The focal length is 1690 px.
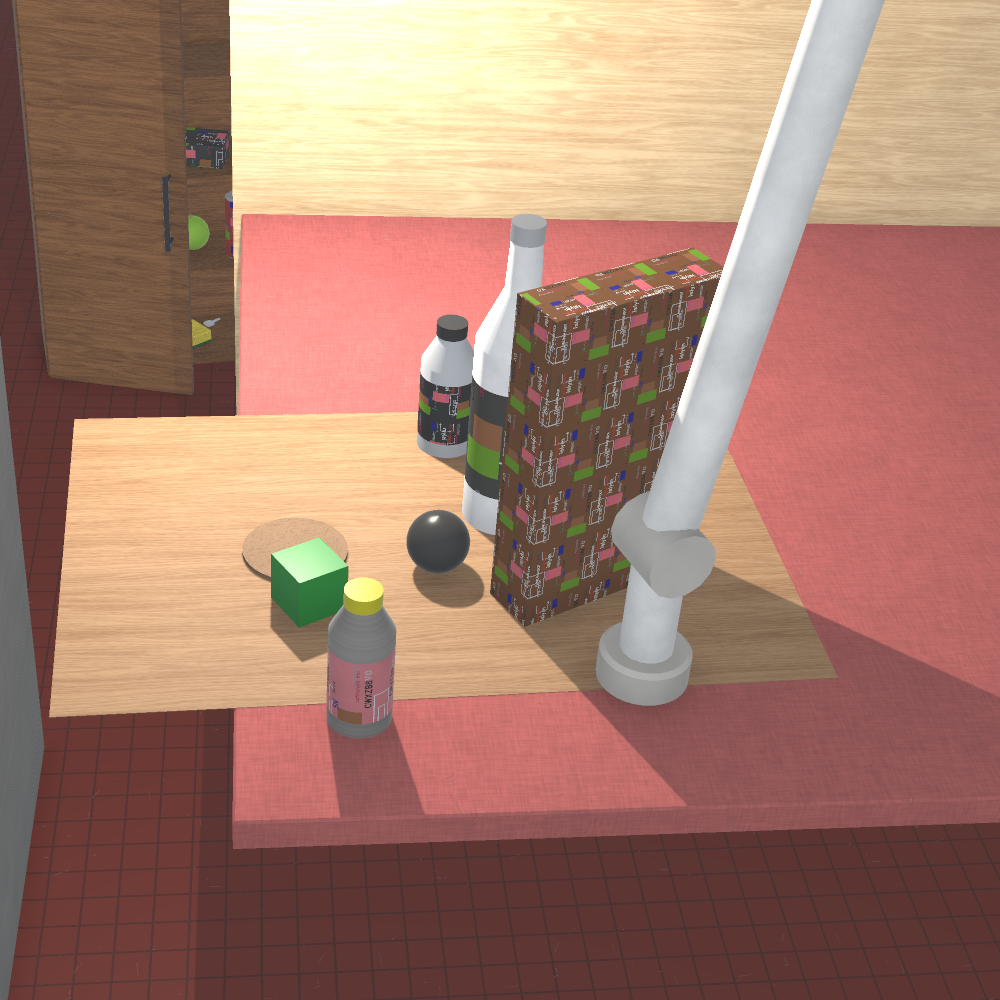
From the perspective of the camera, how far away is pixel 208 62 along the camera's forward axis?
3.22 meters

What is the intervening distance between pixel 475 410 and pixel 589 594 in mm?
193

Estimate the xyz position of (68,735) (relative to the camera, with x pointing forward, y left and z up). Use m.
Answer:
(2.583, 0.660, -0.360)

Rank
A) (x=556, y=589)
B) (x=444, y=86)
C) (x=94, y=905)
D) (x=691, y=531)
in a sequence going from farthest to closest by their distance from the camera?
(x=94, y=905)
(x=444, y=86)
(x=556, y=589)
(x=691, y=531)

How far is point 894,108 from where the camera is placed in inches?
82.47

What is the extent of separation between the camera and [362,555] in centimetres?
152.2

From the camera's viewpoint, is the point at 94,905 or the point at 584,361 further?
the point at 94,905

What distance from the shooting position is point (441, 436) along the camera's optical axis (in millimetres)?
1648

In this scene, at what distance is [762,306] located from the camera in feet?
3.96

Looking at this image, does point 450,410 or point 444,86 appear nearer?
point 450,410

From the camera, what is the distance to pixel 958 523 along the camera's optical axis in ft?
5.37

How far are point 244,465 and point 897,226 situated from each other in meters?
1.00

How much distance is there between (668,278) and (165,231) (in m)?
1.98

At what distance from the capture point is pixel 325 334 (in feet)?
6.05

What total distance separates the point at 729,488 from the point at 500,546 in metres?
0.31

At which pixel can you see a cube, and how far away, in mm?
(308, 581), 1410 mm

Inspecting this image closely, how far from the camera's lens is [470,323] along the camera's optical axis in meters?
1.89

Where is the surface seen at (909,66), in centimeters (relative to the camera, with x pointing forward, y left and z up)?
(206.5, -50.1, 53.0)
